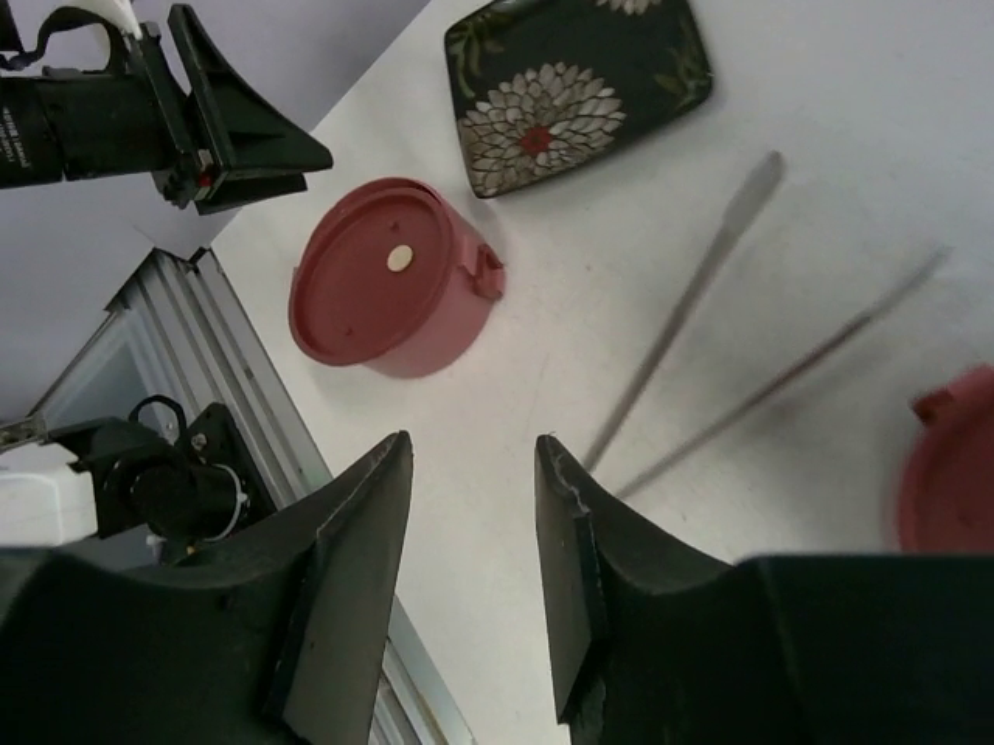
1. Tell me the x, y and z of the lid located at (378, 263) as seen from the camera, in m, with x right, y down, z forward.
(-0.088, -0.087, 0.449)
